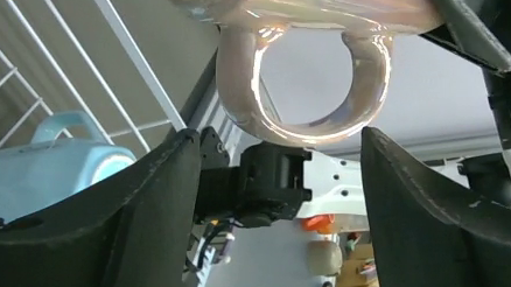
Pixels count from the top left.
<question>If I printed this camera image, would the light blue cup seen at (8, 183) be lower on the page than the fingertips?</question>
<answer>yes</answer>
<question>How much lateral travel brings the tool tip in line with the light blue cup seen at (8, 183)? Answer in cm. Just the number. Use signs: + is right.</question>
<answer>-14.9</answer>
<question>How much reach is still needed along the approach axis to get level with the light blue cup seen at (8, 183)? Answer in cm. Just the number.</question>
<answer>3.3</answer>
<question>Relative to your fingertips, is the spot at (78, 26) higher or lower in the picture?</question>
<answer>higher</answer>
